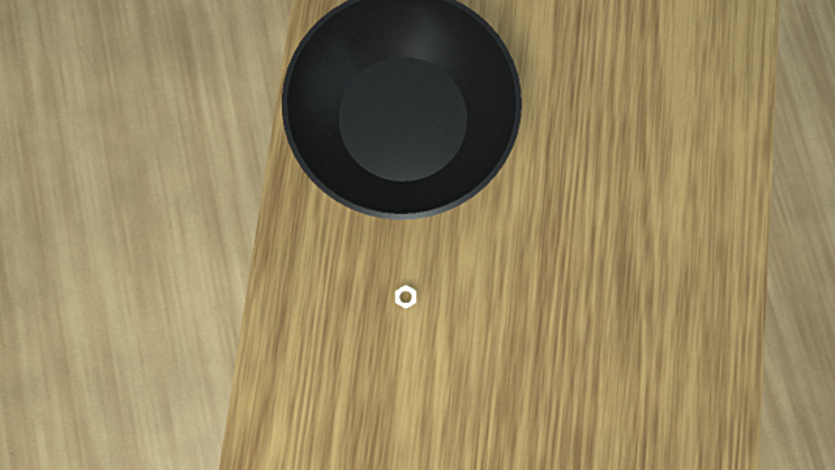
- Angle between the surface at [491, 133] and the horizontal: 48 deg
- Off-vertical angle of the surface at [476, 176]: 35 deg
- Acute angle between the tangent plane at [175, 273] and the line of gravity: 90 deg
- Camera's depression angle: 83 deg
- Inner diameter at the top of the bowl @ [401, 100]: 11 centimetres
